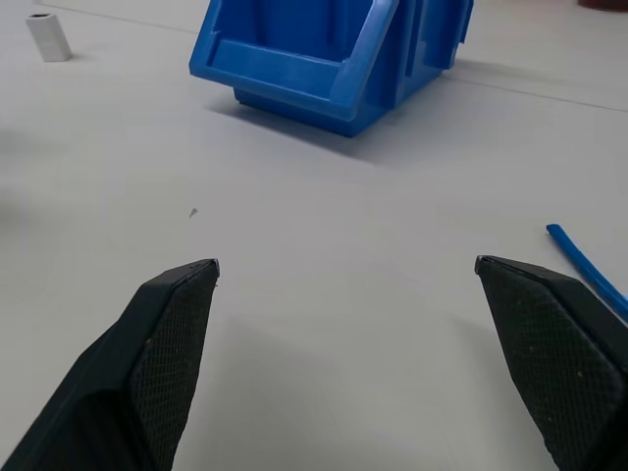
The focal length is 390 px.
farther one between the surface at (275, 124) and the surface at (210, 281) = the surface at (275, 124)
more remote of the surface at (213, 268) and the surface at (530, 405) = the surface at (213, 268)
measured depth of the surface at (512, 316) = 86 mm
the surface at (213, 268) → the surface at (210, 281) length = 4 mm
lens-to-surface at (325, 422) distance = 101 mm
the surface at (456, 45) depth = 257 mm
